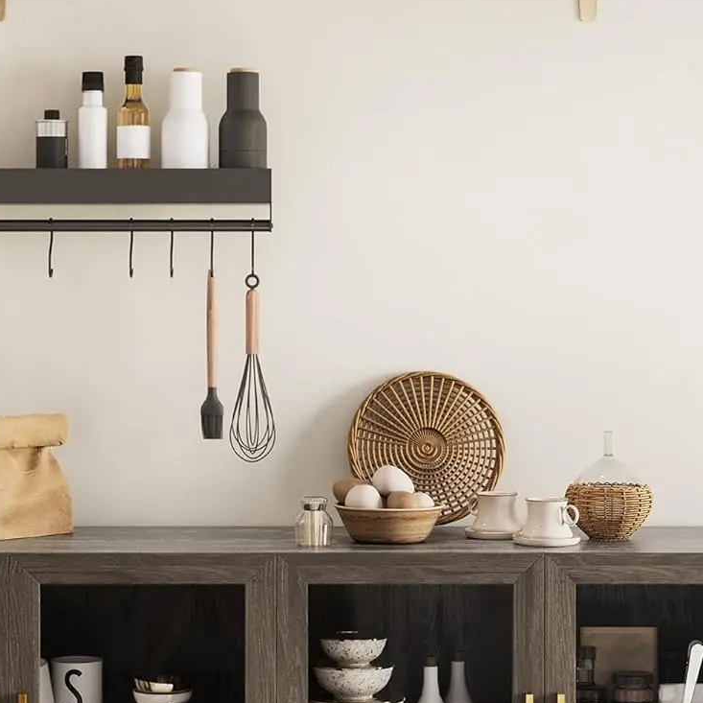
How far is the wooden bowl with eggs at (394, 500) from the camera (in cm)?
309.6
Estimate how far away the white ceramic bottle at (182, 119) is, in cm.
325.4
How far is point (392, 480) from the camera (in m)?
3.139
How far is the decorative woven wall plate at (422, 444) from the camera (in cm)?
338.7
